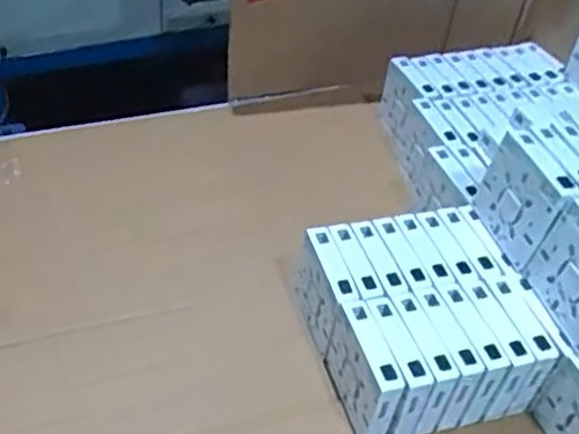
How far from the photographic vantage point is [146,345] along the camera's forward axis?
0.630 metres

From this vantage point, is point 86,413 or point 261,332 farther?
point 261,332

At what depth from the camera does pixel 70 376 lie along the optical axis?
1.978ft

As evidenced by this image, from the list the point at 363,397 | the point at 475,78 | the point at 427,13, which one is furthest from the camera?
the point at 427,13

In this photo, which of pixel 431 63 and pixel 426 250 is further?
pixel 431 63

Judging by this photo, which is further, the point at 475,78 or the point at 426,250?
the point at 475,78

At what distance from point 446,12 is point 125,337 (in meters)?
0.604

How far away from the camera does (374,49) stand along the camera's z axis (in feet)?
3.221

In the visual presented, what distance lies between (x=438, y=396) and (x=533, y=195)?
0.184 meters

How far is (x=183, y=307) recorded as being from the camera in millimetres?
662

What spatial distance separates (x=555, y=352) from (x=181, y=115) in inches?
21.63

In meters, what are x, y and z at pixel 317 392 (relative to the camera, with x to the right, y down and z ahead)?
(0.024, 0.155, 0.609)

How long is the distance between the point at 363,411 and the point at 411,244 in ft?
0.505

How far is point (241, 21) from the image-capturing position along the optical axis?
0.900 m

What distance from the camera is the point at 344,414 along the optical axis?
0.590 metres

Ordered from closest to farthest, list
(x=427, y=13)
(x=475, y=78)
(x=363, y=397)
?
(x=363, y=397), (x=475, y=78), (x=427, y=13)

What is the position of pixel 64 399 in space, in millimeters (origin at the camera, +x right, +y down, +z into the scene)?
(-199, 162, 587)

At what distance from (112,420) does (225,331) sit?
0.435 ft

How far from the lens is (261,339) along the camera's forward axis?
25.33 inches

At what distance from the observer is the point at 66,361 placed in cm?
61.1

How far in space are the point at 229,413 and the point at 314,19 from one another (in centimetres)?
55.5

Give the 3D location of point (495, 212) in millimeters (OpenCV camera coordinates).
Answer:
(180, -4, 634)

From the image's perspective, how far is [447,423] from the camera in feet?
1.903
